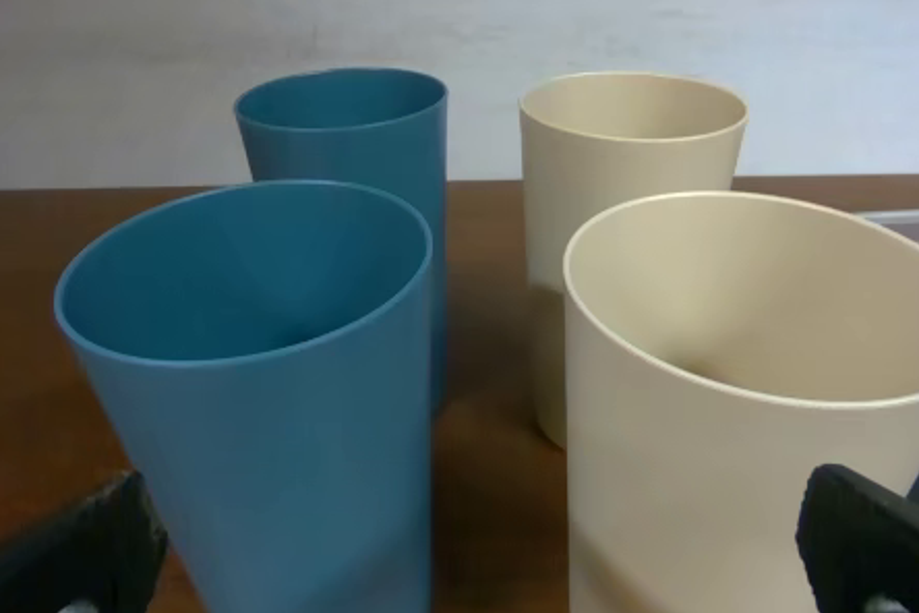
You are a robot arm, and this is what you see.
Question: how far do the fingers have to go forward to get to the blue cup seen at [243, 303]
Answer: 11.1cm

Question: For alignment with the blue cup seen at [243, 303], what lateral step should the arm take?
Answer: left 7.5cm

